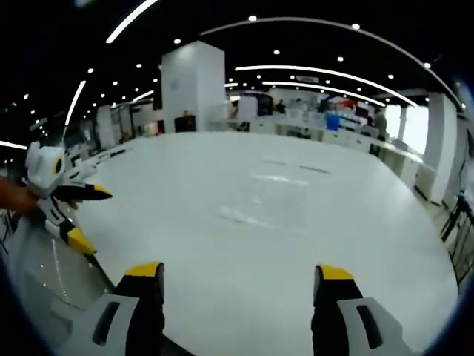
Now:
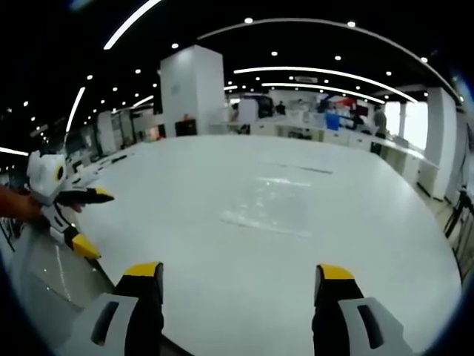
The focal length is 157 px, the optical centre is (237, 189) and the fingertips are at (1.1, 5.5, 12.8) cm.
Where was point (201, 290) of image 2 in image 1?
[199, 287]
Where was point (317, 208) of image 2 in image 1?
[314, 208]
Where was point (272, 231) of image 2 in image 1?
[269, 228]
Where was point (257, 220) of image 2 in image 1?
[254, 218]
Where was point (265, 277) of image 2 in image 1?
[261, 275]
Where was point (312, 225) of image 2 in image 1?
[308, 223]
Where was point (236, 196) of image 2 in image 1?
[233, 193]
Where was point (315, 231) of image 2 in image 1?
[311, 230]
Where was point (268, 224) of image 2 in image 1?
[265, 221]
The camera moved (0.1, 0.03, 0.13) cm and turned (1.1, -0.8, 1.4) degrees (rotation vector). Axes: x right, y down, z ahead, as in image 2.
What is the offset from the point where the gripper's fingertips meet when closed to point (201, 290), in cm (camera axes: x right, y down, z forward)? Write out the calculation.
Match in image 1: (199, 287)
Lens distortion: too large to triangulate
Depth by eye ≈ 17.1 cm
Right of the camera ≈ -4.7 cm
Down from the camera ≈ 13.2 cm
From the fingertips = (right, down, depth) - fingertips = (-4.7, 13.2, 17.1) - (1.1, 5.5, 12.8) = (-5.8, 7.7, 4.3) cm
Between the fingers? no
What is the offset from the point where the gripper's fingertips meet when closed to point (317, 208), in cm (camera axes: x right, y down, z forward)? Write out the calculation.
Match in image 1: (314, 208)
Lens distortion: small
Corrected for the turn = (314, 208) rotated by (-1.1, 0.8, -1.4) degrees = (317, 209)
Parallax in y = 209 - 208 = 1 px, too small to triangulate
Depth by eye ≈ 31.7 cm
Right of the camera ≈ 17.8 cm
Down from the camera ≈ 4.3 cm
From the fingertips = (right, down, depth) - fingertips = (17.8, 4.3, 31.7) - (1.1, 5.5, 12.8) = (16.7, -1.2, 18.9) cm
Between the fingers? no
